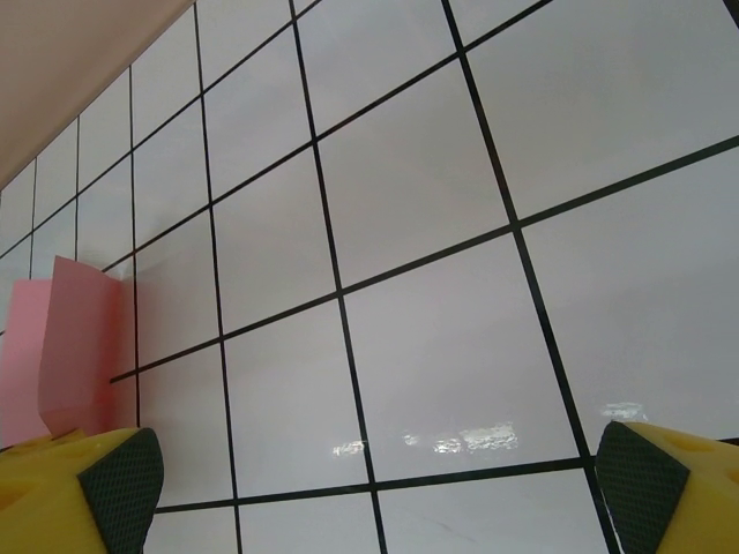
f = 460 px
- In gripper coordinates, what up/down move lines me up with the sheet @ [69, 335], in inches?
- Down 4.5 in
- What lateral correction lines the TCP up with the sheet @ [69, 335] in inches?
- Left 9.0 in
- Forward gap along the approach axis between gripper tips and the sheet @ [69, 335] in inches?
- 8.6 in
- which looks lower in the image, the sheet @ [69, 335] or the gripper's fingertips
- The gripper's fingertips
